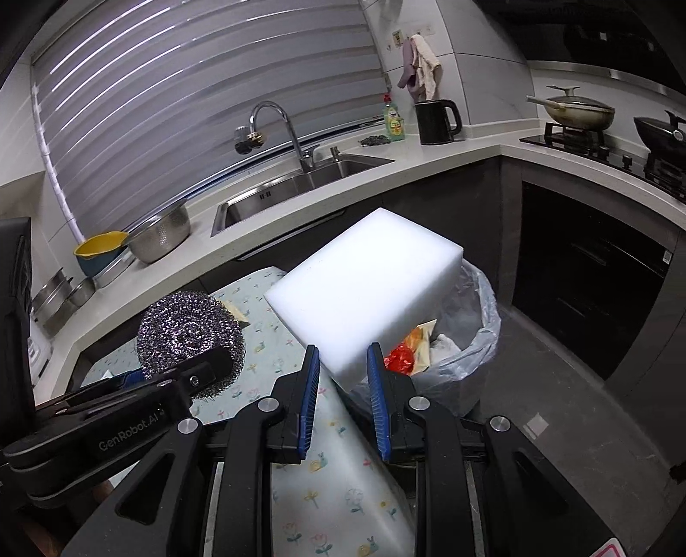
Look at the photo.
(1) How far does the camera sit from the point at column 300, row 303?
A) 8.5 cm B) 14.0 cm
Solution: B) 14.0 cm
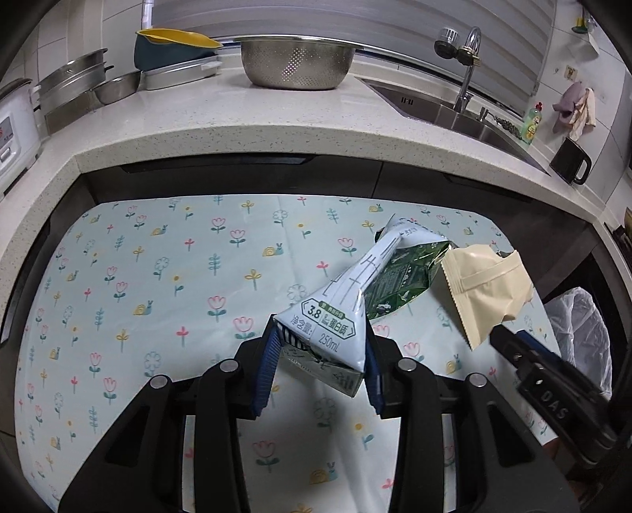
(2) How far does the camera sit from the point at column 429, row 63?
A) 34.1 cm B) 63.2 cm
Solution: B) 63.2 cm
